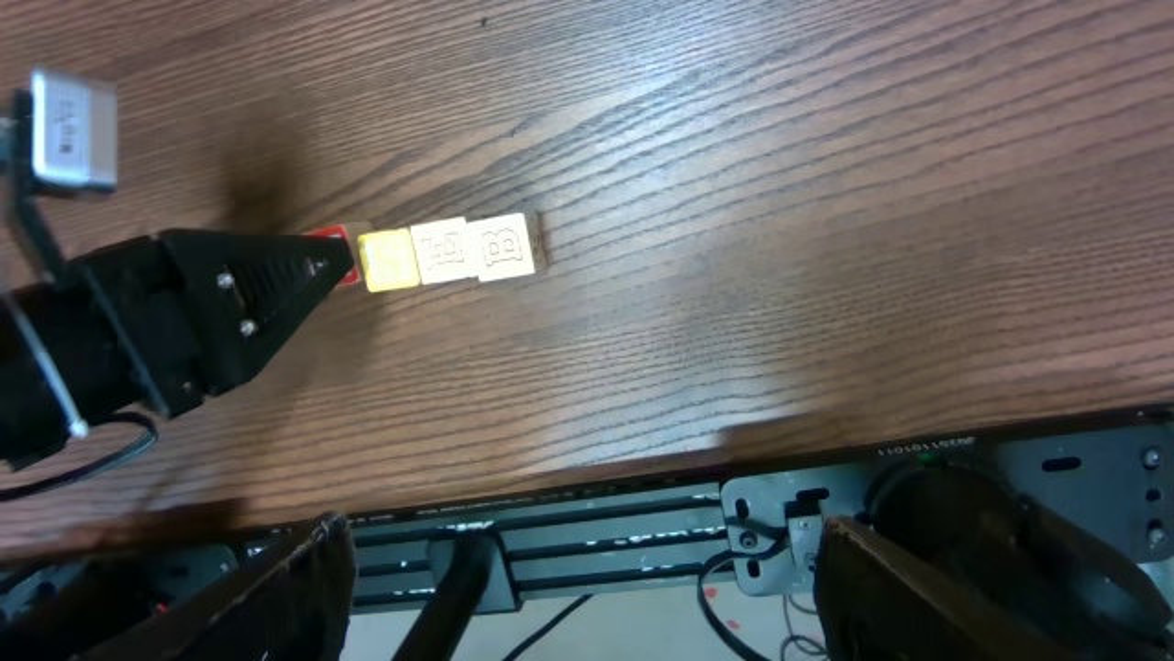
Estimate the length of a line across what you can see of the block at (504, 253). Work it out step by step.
Actual size ~ 3.0 cm
Edge pixels: (499, 218), (509, 278)
Size in pixels = sqrt((509 - 499)**2 + (278 - 218)**2) = 61 px
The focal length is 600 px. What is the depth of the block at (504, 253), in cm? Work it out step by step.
Distance from the camera = focal length * actual size / size in pixels = 600 * 3.0 / 61 = 29.5 cm
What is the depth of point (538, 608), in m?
0.364
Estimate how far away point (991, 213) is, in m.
0.278
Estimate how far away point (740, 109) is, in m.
0.288
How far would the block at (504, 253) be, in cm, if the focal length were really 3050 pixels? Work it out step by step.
Distance from the camera = focal length * actual size / size in pixels = 3050 * 3.0 / 61 = 150.0 cm
